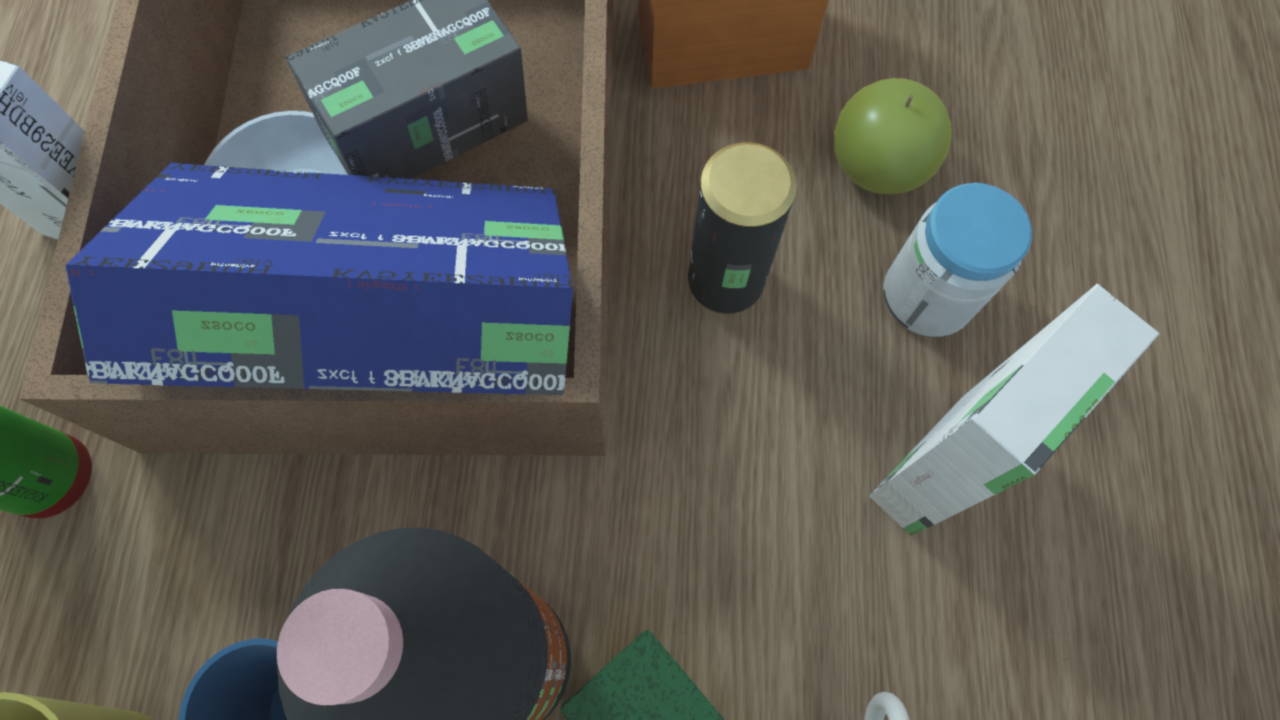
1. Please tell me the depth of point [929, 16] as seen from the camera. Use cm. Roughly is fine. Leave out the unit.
69
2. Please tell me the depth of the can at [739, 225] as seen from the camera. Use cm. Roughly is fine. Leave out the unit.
49
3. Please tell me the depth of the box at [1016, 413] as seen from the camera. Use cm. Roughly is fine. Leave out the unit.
40
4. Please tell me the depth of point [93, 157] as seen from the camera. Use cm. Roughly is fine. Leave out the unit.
51
